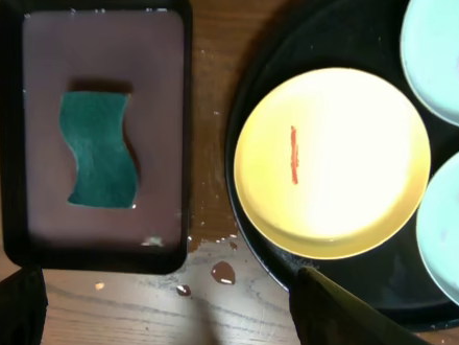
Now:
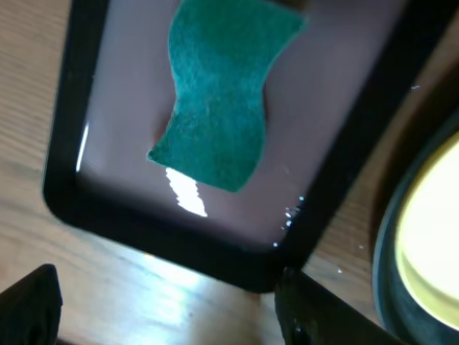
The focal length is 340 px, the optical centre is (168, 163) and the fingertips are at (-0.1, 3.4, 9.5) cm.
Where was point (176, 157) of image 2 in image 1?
[84, 196]
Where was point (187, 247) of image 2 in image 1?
[115, 262]
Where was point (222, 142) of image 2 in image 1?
[108, 178]
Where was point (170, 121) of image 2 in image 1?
[76, 176]
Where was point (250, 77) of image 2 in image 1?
[110, 134]
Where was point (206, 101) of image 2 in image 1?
[90, 156]
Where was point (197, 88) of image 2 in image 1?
[84, 150]
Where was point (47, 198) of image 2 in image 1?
[8, 252]
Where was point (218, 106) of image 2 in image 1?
[96, 156]
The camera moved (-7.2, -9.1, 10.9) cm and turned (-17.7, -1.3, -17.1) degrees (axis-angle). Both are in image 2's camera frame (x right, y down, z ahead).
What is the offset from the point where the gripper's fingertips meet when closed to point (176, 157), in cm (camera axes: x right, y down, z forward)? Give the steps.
Same point in image 1: (84, 196)
Lens distortion: small
Corrected for the turn = (84, 196) rotated by (17.7, 1.3, 17.1) degrees = (100, 65)
Disparity in y = 65 − 157 = -92 px
Pixels from centre = 65 − 163 = -98 px
Depth = (focal length × move down − pixels from centre × move ahead) / disparity = (340 × (-9.1) − (-98) × 10.9) / (-92) = (-3094 − (-1068.2)) / (-92) = -2025.8 / (-92) = 22.0 cm
Right of the camera = (x − centre x) × depth / focal length = (176 − 168) × 22.0 / 340 = 0.5 cm
Down from the camera = (y − centre y) × depth / focal length = (157 − 163) × 22.0 / 340 = -0.4 cm
From the fingertips = (right, down, depth) − fingertips = (0.5, -0.4, 22.0) − (-0.1, 3.4, 9.5) = (0.6, -3.8, 12.5) cm
If I closed now, would that point be between the fingertips? no
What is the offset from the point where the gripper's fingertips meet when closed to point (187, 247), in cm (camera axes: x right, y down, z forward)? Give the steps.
Same point in image 1: (115, 262)
Lens distortion: small
Corrected for the turn = (115, 262) rotated by (17.7, 1.3, 17.1) degrees = (114, 138)
Disparity in y = 138 − 247 = -109 px
Pixels from centre = 138 − 163 = -25 px
Depth = (focal length × move down − pixels from centre × move ahead) / disparity = (340 × (-9.1) − (-25) × 10.9) / (-109) = (-3094 − (-272.5)) / (-109) = -2821.5 / (-109) = 25.9 cm
Right of the camera = (x − centre x) × depth / focal length = (187 − 168) × 25.9 / 340 = 1.4 cm
Down from the camera = (y − centre y) × depth / focal length = (247 − 163) × 25.9 / 340 = 6.4 cm
From the fingertips = (right, down, depth) − fingertips = (1.4, 6.4, 25.9) − (-0.1, 3.4, 9.5) = (1.5, 3.0, 16.4) cm
If I closed now, would that point be between the fingertips? no
